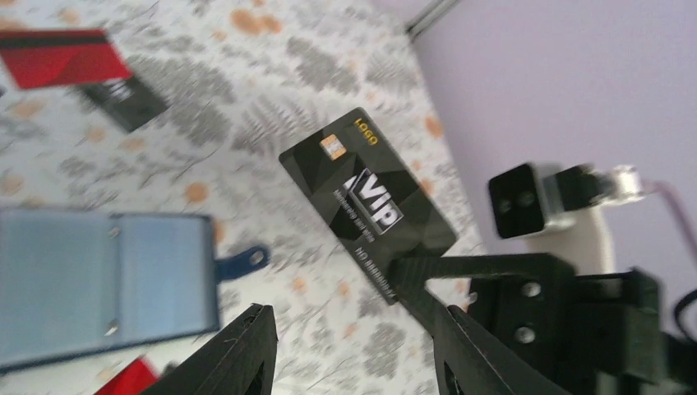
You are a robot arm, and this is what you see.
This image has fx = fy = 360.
which object is farther from the fingertips, the black card at (344, 166) or the card holder at (109, 277)? just the name please.
the card holder

quick check: the red credit card at (52, 58) to the left of gripper?
yep

Up or down in the image: which way must the black card at (344, 166) move to reach the red credit card at (52, 58)?
up

